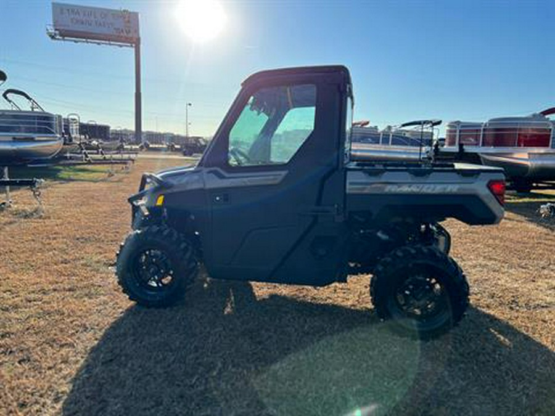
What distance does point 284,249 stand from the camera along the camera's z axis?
3277 millimetres

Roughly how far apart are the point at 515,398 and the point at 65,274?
4.57 m

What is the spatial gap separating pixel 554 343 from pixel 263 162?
9.60 ft

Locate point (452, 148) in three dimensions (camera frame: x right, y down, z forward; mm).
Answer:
(6143, -2102, 12836)

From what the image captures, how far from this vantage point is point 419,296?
10.3 feet

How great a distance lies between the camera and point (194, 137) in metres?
68.0

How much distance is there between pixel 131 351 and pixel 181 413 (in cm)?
85

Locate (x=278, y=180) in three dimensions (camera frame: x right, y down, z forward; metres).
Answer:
(0.01, -0.24, 3.16)

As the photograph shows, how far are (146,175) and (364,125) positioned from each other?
1226cm

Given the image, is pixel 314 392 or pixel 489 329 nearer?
pixel 314 392

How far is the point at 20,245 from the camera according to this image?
17.5ft

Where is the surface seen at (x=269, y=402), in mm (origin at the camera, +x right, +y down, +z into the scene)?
(-54, 1254, 2357)

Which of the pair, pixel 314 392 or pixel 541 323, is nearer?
pixel 314 392

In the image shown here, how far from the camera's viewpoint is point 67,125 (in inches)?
687

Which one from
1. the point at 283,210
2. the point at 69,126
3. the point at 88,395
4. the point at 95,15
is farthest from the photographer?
the point at 95,15

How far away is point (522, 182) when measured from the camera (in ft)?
36.0

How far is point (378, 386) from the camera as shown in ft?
8.26

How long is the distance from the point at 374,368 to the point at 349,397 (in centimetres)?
39

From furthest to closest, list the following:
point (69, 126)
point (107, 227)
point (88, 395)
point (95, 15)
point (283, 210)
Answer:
point (95, 15), point (69, 126), point (107, 227), point (283, 210), point (88, 395)

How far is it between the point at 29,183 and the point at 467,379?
8.32m

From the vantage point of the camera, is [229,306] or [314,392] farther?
[229,306]

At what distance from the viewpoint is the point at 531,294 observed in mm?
4109

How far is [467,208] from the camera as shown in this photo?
3.15 metres
